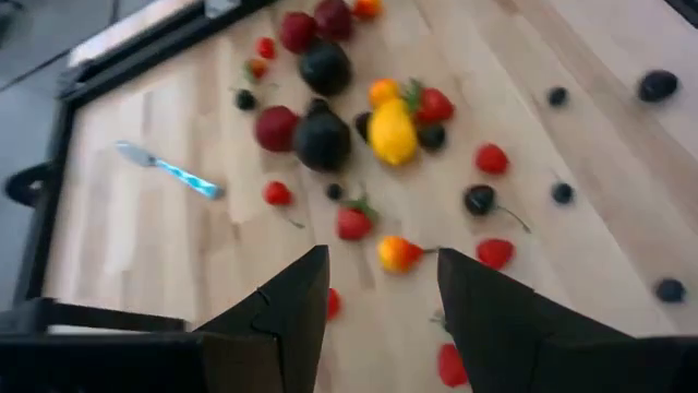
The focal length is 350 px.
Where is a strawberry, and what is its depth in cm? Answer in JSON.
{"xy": [495, 249], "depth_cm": 25.4}
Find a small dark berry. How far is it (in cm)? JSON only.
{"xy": [245, 102], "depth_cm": 41.5}
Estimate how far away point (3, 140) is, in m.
2.309
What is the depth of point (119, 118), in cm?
51.5
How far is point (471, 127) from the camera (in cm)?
31.3
